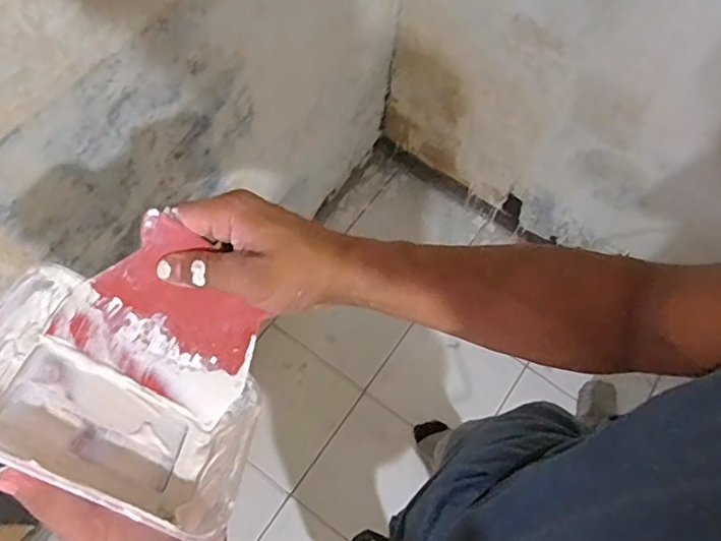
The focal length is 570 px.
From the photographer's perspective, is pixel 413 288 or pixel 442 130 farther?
pixel 442 130

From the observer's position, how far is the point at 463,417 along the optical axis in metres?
1.414

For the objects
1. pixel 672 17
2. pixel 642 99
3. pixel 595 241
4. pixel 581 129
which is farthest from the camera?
pixel 595 241

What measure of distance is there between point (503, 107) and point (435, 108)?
185 millimetres

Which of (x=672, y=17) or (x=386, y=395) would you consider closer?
(x=672, y=17)

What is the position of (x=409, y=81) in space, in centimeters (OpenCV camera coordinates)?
(11.6, -44.8, 136.0)

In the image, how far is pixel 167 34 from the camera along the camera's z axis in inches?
27.93

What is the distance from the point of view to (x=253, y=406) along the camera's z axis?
395 mm

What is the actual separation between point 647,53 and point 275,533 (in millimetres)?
1217

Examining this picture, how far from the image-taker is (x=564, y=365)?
0.424 m

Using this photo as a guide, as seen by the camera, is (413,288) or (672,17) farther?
(672,17)

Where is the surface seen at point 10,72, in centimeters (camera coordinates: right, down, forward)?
(-34.4, -19.4, 56.3)

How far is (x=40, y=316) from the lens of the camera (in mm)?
365

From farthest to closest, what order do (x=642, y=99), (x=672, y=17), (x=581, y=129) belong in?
(x=581, y=129) > (x=642, y=99) > (x=672, y=17)

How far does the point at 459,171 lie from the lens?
1557mm

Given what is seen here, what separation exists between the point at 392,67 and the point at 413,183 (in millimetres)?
349

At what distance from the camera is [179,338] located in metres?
0.383

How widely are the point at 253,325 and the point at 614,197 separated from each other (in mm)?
1106

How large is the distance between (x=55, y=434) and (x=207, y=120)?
2.109 ft

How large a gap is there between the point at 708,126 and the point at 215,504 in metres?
1.038

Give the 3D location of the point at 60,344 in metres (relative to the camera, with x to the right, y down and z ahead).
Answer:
(-0.189, 0.047, 0.362)

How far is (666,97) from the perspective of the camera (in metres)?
1.002

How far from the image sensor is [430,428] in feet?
4.666
